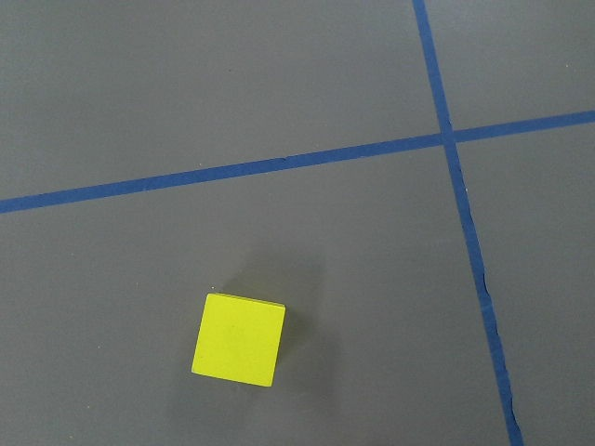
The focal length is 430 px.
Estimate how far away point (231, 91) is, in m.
0.343
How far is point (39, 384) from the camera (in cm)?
30.6
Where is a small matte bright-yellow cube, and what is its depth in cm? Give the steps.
Pixel: (240, 327)
Edges: (231, 379), (245, 298)
Apparent span = √((245 − 231)² + (379 − 298)²) = 82 px
True span ≈ 5.0 cm
Distance from the camera = focal length × true span / apparent span = 430 × 5.0 / 82 = 26.2 cm
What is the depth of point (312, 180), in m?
0.336
